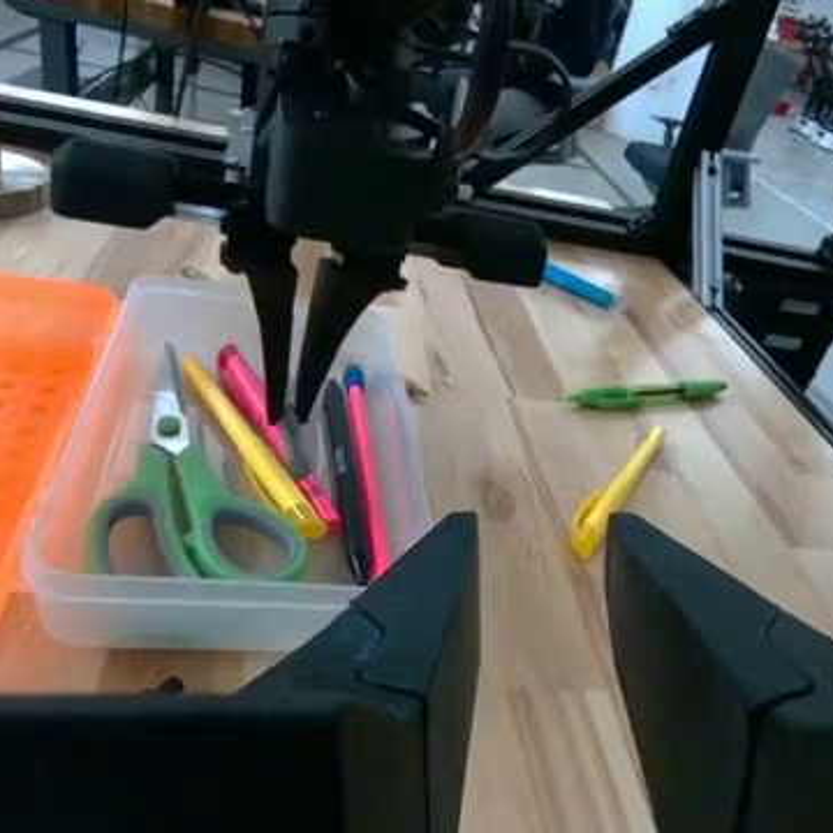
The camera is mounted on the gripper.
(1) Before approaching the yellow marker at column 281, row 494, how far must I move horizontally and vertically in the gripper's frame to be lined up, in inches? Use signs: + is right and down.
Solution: (-3.7, 3.0)
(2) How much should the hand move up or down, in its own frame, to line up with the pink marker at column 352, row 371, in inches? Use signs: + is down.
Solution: 2.3
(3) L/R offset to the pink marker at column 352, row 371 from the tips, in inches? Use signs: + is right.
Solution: -3.3
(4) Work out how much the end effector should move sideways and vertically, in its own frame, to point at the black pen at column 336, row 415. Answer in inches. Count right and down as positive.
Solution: (-3.3, 2.7)
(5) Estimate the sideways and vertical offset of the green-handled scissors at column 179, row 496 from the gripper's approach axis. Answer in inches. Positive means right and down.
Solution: (-5.2, 2.9)
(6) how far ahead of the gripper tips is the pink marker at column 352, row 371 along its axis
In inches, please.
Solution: 11.8
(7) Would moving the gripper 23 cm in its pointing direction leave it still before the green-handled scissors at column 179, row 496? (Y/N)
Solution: N
